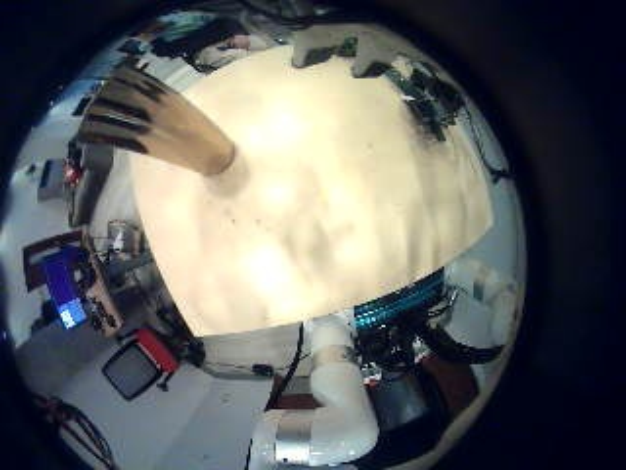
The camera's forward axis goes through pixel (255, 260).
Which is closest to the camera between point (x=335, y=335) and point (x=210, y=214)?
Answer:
point (x=335, y=335)
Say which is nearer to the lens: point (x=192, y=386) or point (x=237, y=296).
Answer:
point (x=237, y=296)
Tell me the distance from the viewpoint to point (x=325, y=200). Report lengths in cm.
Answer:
25.5 centimeters
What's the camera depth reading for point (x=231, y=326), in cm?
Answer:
38.4 centimeters
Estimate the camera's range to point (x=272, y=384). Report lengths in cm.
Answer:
126.5 centimeters
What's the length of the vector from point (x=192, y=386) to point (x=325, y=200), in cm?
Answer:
215.1 centimeters
